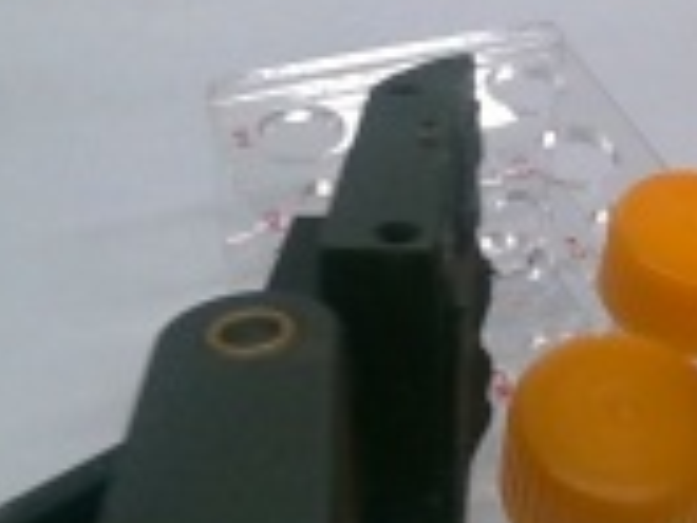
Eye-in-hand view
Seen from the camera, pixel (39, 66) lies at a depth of thirty-seven centimetres.
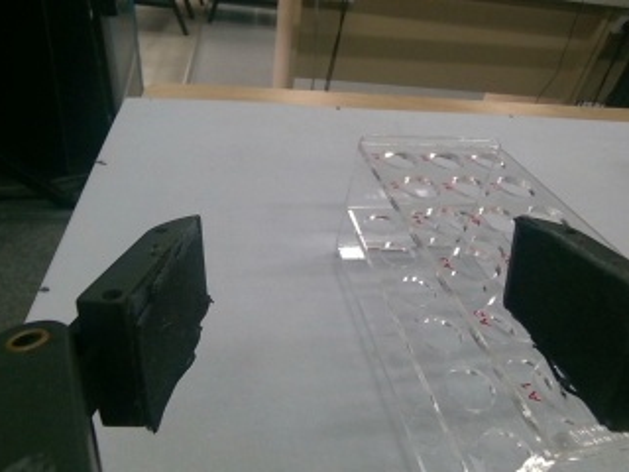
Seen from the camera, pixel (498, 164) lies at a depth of twenty-one centimetres.
